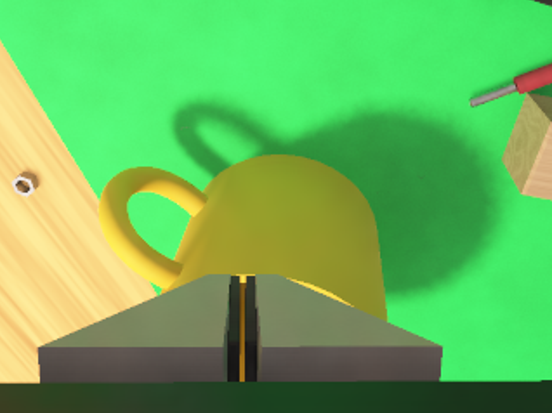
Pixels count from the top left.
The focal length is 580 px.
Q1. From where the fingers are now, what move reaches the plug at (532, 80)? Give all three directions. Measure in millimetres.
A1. right: 108 mm, up: 33 mm, forward: 103 mm

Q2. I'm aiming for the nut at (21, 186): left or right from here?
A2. left

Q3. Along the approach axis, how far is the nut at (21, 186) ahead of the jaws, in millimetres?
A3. about 151 mm

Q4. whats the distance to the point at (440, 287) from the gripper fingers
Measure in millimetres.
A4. about 177 mm

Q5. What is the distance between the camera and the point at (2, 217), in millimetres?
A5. about 281 mm

